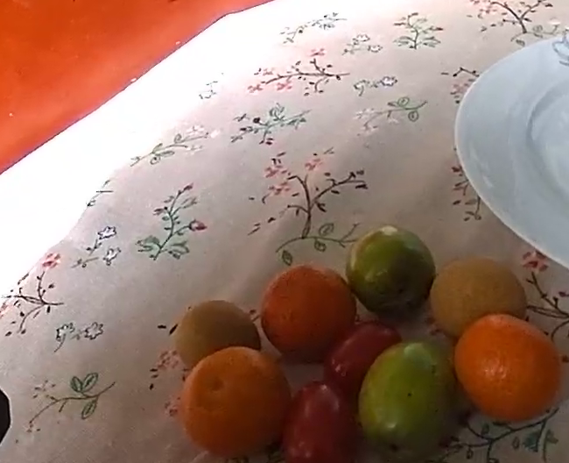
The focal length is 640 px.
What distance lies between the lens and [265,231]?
27.3 centimetres

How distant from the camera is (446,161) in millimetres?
282

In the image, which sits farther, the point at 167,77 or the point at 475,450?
the point at 167,77

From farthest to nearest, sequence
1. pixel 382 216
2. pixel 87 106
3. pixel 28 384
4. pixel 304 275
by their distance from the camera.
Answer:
pixel 87 106 > pixel 382 216 > pixel 28 384 > pixel 304 275

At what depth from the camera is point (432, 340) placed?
0.661 feet

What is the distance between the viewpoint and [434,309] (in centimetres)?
19.9

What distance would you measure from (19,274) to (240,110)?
0.15 m

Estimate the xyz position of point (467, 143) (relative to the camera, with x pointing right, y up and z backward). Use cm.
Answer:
(7.4, 3.8, -26.0)

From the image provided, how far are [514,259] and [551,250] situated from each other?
0.02 meters

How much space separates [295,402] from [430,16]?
11.92 inches

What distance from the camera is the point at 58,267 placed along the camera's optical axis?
0.29 meters

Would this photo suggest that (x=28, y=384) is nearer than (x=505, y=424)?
No

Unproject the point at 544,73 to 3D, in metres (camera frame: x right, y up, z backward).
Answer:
(0.126, 0.082, -0.298)

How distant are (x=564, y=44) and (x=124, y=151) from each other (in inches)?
9.74

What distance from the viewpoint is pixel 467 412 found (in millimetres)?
182

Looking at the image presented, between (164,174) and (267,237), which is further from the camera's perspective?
(164,174)

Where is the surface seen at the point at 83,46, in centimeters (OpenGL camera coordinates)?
(-12.9, 12.9, -41.4)

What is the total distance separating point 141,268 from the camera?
276mm

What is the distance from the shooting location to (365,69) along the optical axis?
1.200 feet

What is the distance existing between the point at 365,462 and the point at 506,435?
42mm

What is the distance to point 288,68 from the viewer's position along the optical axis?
0.39 meters

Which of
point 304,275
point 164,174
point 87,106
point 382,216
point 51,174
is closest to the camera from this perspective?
point 304,275

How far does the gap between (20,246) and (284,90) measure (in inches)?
6.69
